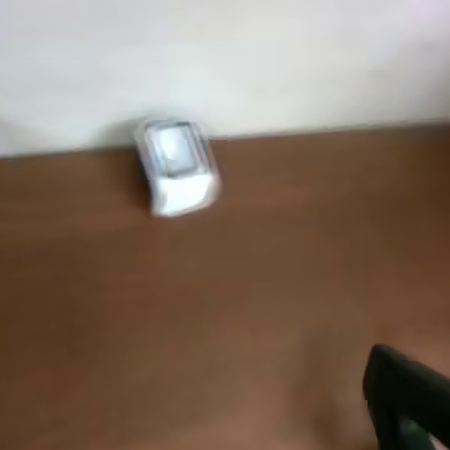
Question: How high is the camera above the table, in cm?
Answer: 51.6

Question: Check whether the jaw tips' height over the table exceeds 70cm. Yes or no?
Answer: no

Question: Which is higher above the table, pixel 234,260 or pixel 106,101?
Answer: pixel 106,101

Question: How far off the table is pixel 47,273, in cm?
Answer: 0.0

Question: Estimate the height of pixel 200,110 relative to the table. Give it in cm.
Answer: 6.8

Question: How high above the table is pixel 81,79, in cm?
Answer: 14.1

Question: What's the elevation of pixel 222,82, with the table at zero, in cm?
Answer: 12.7

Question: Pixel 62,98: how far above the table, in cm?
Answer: 11.0

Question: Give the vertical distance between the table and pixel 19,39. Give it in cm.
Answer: 20.4

